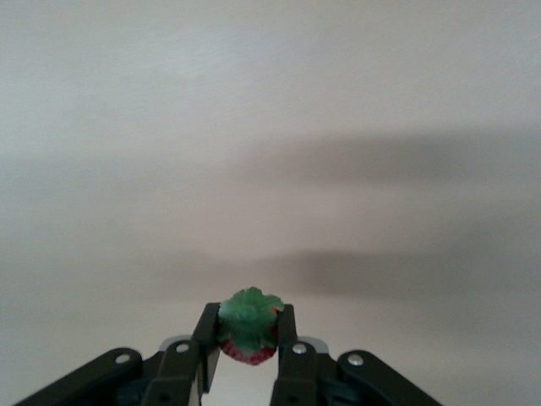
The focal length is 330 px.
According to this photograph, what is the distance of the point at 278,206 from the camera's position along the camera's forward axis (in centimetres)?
22.5

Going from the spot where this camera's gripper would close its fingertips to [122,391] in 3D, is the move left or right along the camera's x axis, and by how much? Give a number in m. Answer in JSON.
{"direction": "left", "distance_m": 0.036}

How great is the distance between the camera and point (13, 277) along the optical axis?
0.271 metres

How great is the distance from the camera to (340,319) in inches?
9.54

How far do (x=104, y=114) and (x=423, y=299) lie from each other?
256 mm

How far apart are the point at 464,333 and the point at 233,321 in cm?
18.5

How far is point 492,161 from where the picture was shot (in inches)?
7.84

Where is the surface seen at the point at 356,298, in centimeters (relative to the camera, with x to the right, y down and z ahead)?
(6.0, 6.8, 23.6)

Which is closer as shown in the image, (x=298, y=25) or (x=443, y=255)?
(x=298, y=25)

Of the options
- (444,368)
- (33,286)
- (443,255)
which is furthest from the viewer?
(33,286)

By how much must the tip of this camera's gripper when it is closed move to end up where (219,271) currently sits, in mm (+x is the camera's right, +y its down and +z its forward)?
(-29, -10, 80)

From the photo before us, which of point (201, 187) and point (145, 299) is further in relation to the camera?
point (145, 299)

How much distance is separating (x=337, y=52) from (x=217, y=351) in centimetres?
17.6

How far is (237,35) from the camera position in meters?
0.198

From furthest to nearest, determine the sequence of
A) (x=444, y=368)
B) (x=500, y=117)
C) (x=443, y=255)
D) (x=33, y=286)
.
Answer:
(x=33, y=286)
(x=444, y=368)
(x=443, y=255)
(x=500, y=117)

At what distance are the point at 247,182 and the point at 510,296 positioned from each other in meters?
0.196

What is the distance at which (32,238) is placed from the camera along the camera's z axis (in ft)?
0.845

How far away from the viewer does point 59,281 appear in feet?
0.873

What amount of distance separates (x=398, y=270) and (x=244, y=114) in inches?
5.85

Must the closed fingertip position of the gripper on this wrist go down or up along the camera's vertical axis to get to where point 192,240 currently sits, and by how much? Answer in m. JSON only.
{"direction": "up", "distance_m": 0.033}

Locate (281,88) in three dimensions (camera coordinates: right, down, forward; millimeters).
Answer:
(6, -72, 203)

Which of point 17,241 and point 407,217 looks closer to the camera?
point 407,217

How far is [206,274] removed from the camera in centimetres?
24.6

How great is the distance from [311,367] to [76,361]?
0.899 feet

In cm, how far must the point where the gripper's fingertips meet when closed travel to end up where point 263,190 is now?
9.1

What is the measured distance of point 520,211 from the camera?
0.673 feet

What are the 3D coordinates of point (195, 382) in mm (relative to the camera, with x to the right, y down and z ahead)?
(-25, 57, 104)
